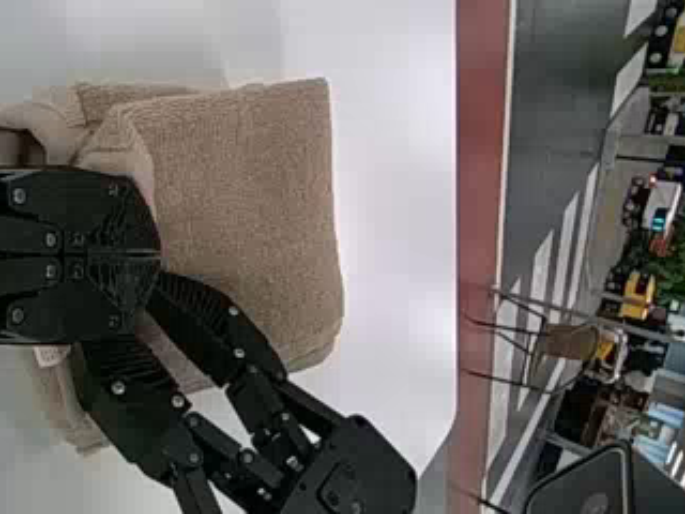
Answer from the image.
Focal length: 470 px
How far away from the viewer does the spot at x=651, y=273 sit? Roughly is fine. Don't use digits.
twenty-nine feet

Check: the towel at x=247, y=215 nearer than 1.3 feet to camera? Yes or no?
yes

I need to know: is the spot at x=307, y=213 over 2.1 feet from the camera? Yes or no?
no

